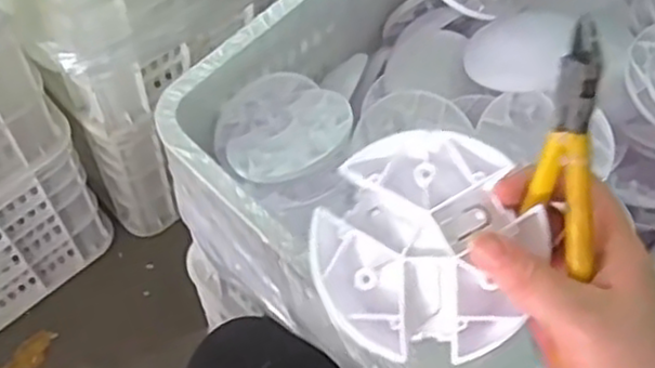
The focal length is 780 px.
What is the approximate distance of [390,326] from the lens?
365 millimetres

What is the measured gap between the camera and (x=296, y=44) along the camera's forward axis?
0.68m

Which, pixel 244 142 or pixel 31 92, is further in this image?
pixel 31 92

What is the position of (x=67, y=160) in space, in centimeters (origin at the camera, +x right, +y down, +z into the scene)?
(-31.4, -2.8, 93.2)

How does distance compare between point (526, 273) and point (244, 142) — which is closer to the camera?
point (526, 273)

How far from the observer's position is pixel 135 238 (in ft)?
3.76

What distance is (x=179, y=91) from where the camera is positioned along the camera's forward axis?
59.5 cm

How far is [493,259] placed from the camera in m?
0.35

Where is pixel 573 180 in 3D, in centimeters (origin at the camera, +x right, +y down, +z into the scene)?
(10.6, -0.2, 34.5)

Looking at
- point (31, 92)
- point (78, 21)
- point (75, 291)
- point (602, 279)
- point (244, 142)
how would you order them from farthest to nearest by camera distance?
point (75, 291) → point (31, 92) → point (78, 21) → point (244, 142) → point (602, 279)

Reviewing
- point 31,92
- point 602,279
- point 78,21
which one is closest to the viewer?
point 602,279

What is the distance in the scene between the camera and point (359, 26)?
29.45 inches

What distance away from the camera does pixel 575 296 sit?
1.110 feet

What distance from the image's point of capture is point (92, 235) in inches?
42.87

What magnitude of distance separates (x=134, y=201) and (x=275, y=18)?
51.5 cm

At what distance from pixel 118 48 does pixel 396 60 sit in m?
0.28

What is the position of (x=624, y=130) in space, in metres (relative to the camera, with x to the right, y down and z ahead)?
(0.256, -0.047, 0.689)

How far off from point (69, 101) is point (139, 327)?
369mm

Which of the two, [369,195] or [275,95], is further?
[275,95]

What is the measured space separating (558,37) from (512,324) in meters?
0.40

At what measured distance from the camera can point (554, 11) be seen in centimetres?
71.8

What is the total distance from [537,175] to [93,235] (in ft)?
2.77

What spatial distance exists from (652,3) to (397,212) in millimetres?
480
